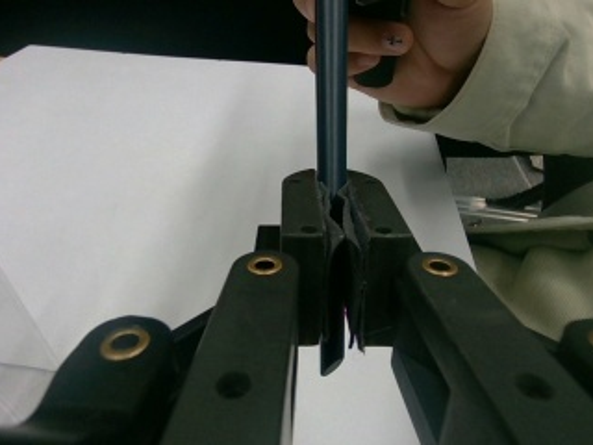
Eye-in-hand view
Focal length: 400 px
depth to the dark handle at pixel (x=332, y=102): 4 in.
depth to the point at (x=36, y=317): 8 in.
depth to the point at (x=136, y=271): 10 in.
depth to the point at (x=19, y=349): 6 in.
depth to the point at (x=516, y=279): 13 in.
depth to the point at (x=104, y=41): 36 in.
